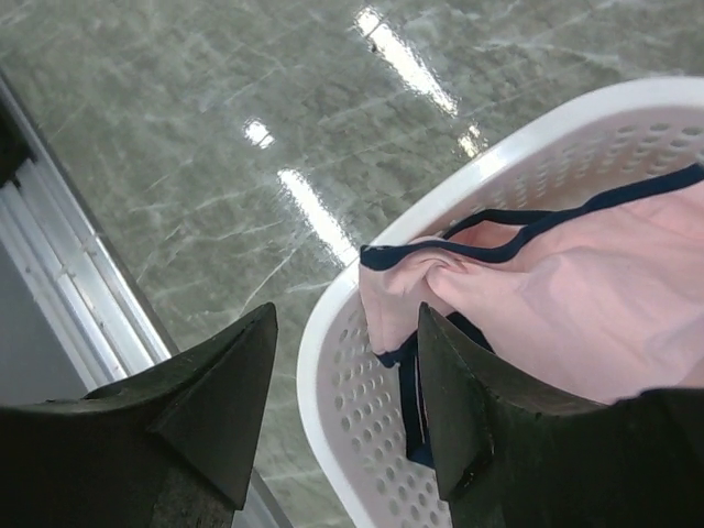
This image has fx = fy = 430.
Prompt: From this vantage point, how far off is the point at (378,344)?
Response: 22.9 centimetres.

Prompt: Which is nearer to us in this shot, the point at (343,95) or the point at (496,424)?
Response: The point at (496,424).

Prompt: What's the camera depth reading for the point at (218,499)?
Response: 9.1 centimetres.

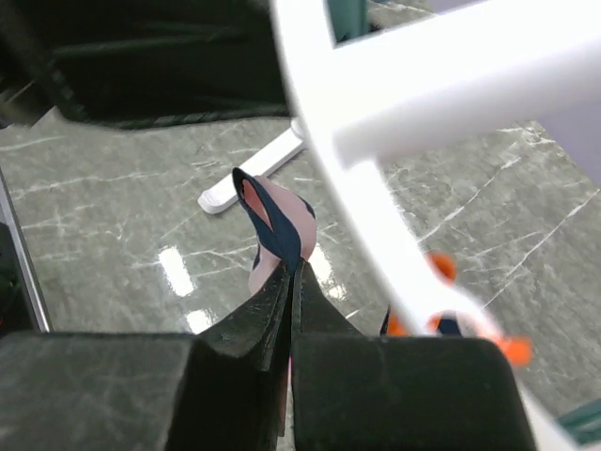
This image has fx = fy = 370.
Prompt: From this vantage point, how far off is the point at (250,322)?
Response: 8.5 centimetres.

Prompt: Which is nearer to us in this shot, the point at (155,150) or the point at (438,83)?
Response: The point at (438,83).

Prompt: What's the camera depth reading for the point at (557,72)?
Response: 6.2 centimetres.

